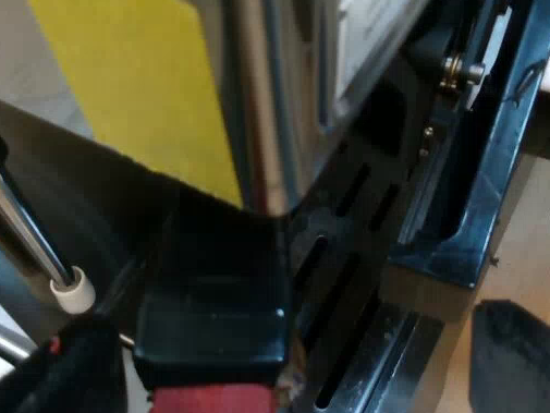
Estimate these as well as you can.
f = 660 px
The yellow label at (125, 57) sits 8 cm from the camera.
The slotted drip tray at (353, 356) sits 25 cm from the camera.
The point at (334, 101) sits 9 cm from the camera.
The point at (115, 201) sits 25 cm from the camera.
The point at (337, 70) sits 8 cm from the camera.
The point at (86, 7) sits 8 cm from the camera.
